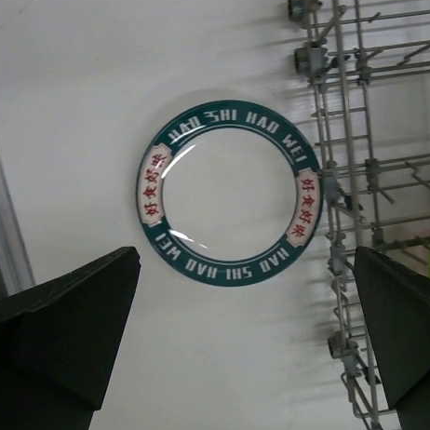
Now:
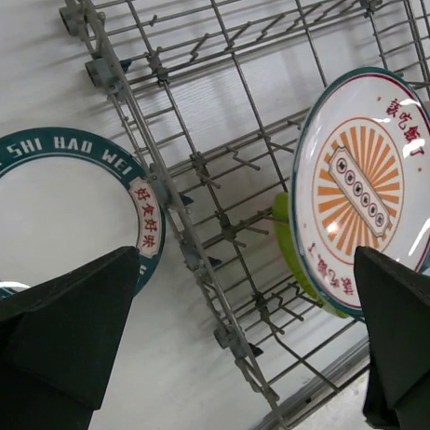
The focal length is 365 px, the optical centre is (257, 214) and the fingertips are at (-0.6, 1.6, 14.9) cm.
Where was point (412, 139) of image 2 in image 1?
out of view
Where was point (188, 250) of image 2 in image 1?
[337, 254]
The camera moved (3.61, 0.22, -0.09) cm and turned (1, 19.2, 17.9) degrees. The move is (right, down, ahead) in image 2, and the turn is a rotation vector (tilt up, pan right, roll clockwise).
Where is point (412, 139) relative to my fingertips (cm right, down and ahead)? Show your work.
Same point in image 1: out of view, so can't triangulate
Depth ≈ 31.1 cm
Right of the camera = (x - centre x) · depth / focal length = (412 - 257) · 31.1 / 365 = 13.2 cm
Down from the camera = (y - centre y) · depth / focal length = (139 - 214) · 31.1 / 365 = -6.4 cm
From the fingertips = (right, down, depth) - fingertips = (13.2, -6.4, 31.1) - (-0.6, 1.6, 14.9) = (13.8, -8.0, 16.2) cm
Between the fingers? no
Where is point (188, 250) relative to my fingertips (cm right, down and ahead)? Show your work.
Same point in image 1: (337, 254)
Lens distortion: small
Corrected for the turn = (337, 254) rotated by (-1, -19.2, -17.9) degrees = (224, 252)
Parallax in x = 224 - 188 = 36 px
Pixels from centre = 224 - 257 = -33 px
Depth = (focal length · move right - pixels from centre · move ahead) / parallax = (365 · 3.61 - (-33) · (-0.09)) / 36 = (1317.65 - 2.97) / 36 = 1314.68 / 36 = 36.5 cm
Right of the camera = (x - centre x) · depth / focal length = (188 - 257) · 36.5 / 365 = -6.9 cm
Down from the camera = (y - centre y) · depth / focal length = (250 - 214) · 36.5 / 365 = 3.6 cm
From the fingertips = (right, down, depth) - fingertips = (-6.9, 3.6, 36.5) - (-0.6, 1.6, 14.9) = (-6.3, 2.0, 21.6) cm
Between the fingers? no
